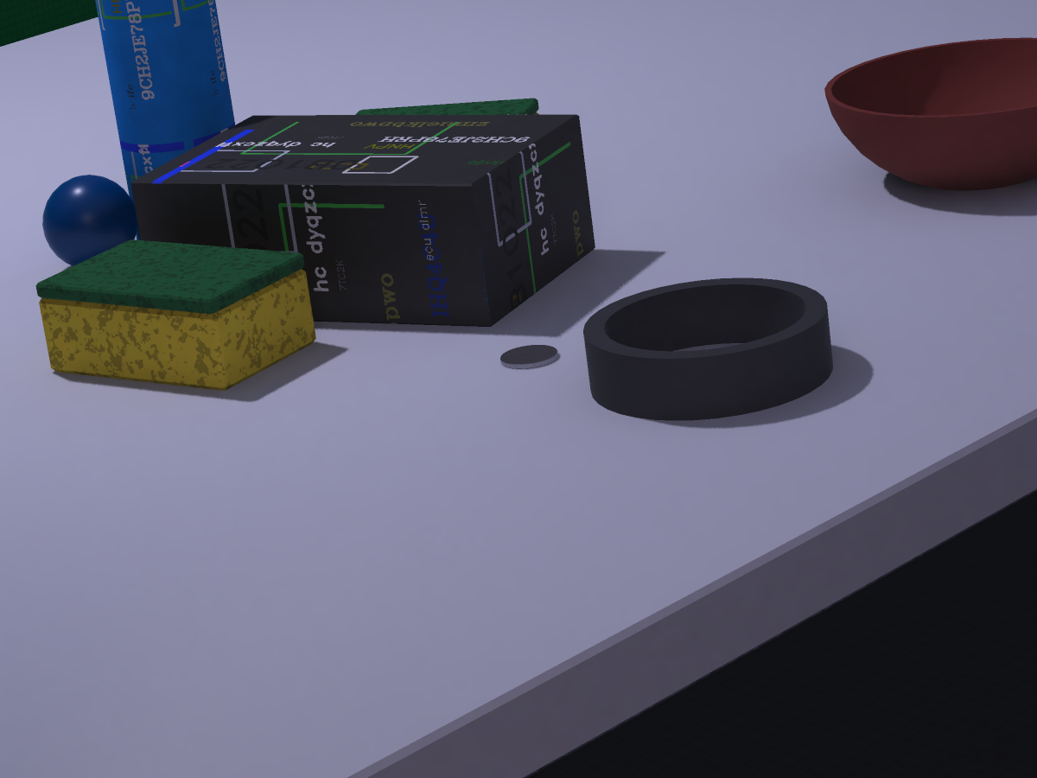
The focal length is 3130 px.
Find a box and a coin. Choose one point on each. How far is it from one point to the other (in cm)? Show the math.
Box: at (388, 208), depth ≈ 127.1 cm
Coin: at (529, 356), depth ≈ 122.2 cm
Difference across the image ≈ 8.3 cm
Depth difference = 127.1 - 122.2 = 4.9 cm
Total distance = √(difference across the image² + depth difference²) = √(8.3² + 4.9²) = 9.6 cm
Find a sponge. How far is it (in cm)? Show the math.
Position in the image: (177, 313)
Edge pixels: (39, 304), (314, 325)
Size in pixels = √((314 - 39)² + (325 - 304)²) = 276 px
Real size ≈ 11.2 cm
Distance from the camera = focal length · real size / size in pixels = 3130 · 11.2 / 276 = 127.0 cm
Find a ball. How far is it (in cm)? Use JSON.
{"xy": [88, 218], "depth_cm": 139.8}
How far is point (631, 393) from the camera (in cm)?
114.5
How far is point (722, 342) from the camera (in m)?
1.21
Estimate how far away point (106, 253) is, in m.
1.30
